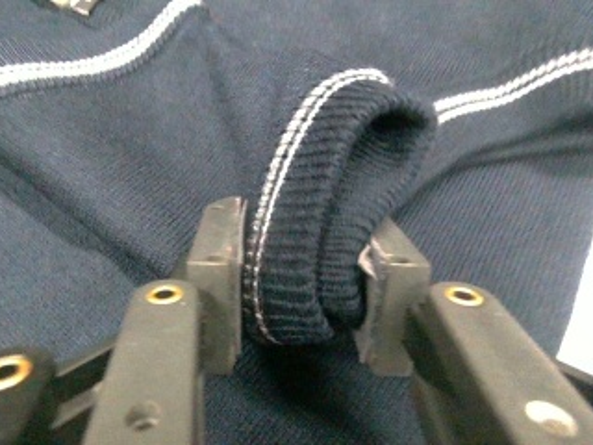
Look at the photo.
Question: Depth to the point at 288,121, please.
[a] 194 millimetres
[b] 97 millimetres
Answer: [b]

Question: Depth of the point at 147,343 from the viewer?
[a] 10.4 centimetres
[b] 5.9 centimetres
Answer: [b]

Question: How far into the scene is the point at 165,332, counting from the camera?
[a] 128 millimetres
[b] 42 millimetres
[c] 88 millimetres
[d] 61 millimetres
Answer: [d]

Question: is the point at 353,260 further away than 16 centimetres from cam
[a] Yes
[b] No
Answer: [b]

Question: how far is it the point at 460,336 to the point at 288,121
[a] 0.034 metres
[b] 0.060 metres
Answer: [b]

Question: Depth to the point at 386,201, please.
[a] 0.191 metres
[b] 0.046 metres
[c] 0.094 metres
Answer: [c]

